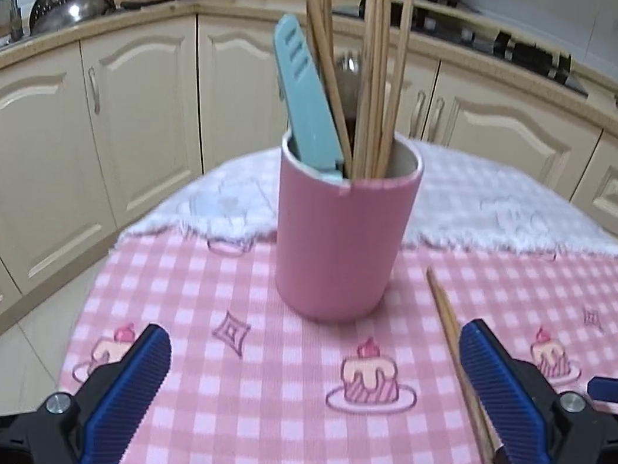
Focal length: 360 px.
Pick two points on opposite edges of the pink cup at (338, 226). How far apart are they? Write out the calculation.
Real size ≈ 7.3 cm
Edge pixels: (278, 223), (404, 230)
Apparent size = √((404 - 278)² + (230 - 223)²) = 126 px
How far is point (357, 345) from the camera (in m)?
0.224
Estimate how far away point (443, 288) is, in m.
0.268
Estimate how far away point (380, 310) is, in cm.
24.7
